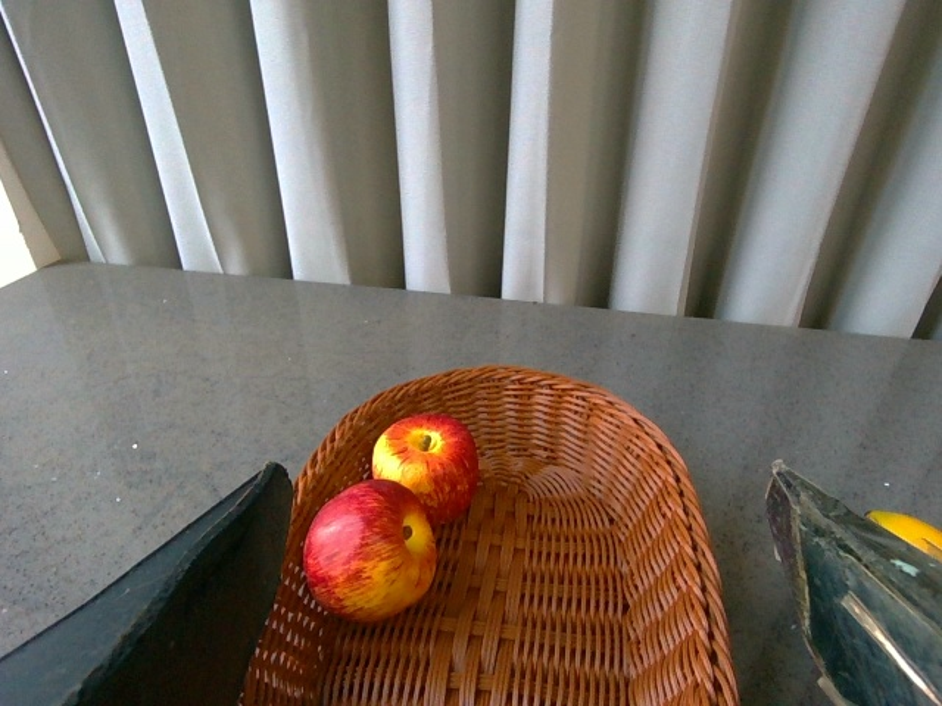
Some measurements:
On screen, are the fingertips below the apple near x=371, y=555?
no
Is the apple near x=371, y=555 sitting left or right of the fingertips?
left
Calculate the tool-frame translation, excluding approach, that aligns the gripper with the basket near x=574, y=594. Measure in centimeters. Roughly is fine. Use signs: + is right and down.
[5, 22]
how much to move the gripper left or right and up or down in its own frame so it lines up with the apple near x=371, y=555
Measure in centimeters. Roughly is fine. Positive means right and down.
[-6, 16]
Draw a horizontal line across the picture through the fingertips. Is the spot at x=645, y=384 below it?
no
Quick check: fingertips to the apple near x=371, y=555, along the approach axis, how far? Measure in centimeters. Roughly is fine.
13
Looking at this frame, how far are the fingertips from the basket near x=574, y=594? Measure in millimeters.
271
